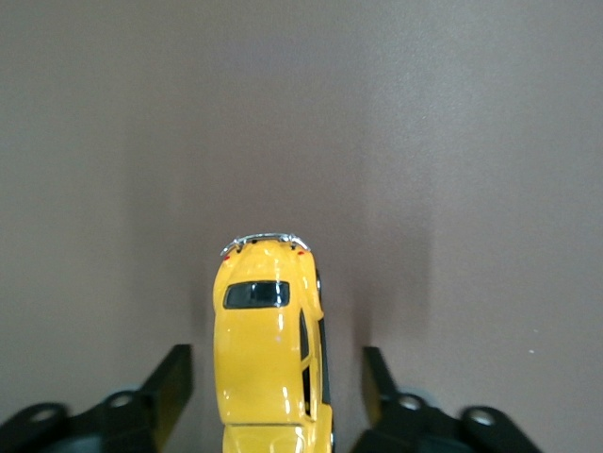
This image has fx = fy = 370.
Query: Say how far the spot at pixel (x=323, y=20) is from the spot at pixel (x=572, y=323). Measure in centimeters.
Result: roughly 17.3 centimetres
Query: Where in the image can you see the car? Don't guess: give unknown if it isn't shown.
Result: (x=268, y=350)
Query: Depth of the spot at pixel (x=526, y=392) from the viewer, in centimeters?
Result: roughly 15.4 centimetres
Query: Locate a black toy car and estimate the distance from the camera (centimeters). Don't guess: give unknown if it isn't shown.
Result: unknown
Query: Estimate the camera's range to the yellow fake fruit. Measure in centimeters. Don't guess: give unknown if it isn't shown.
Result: unknown
